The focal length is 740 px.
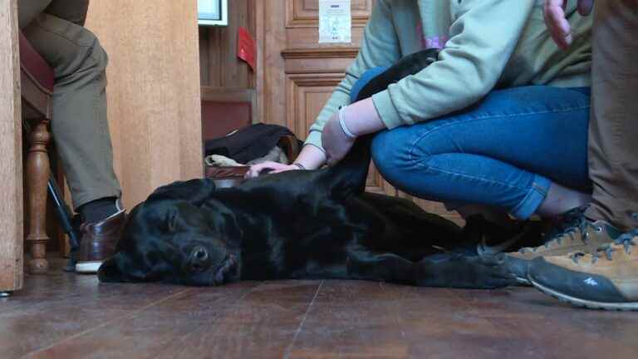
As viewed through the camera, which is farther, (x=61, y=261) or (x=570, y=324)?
(x=61, y=261)

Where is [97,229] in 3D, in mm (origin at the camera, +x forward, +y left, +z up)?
(1933, 575, -131)

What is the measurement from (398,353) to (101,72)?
1.55 meters

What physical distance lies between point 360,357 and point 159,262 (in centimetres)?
89

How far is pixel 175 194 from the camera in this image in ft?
5.28

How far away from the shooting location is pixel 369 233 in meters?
1.66

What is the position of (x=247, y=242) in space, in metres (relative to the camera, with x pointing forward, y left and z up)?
(1.61, 0.15, -0.14)

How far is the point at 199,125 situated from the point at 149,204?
0.92m

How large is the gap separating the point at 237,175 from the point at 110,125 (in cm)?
58

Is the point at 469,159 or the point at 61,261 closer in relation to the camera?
the point at 469,159

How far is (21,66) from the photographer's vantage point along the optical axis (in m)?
1.76

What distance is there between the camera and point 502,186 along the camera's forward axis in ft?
4.94

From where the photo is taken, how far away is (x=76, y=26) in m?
1.99

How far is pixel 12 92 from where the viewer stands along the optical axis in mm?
1356

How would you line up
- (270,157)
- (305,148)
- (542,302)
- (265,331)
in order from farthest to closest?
(270,157) → (305,148) → (542,302) → (265,331)

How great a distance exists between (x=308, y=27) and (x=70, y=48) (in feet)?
6.75

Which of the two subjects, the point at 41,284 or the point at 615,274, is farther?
the point at 41,284

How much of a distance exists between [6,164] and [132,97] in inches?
42.1

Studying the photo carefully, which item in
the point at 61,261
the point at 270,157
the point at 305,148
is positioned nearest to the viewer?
the point at 305,148

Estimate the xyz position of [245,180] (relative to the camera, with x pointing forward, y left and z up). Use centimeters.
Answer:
(169, 17, 0)

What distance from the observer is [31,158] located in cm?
203

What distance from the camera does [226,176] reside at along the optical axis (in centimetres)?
278

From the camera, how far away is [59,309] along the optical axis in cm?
119
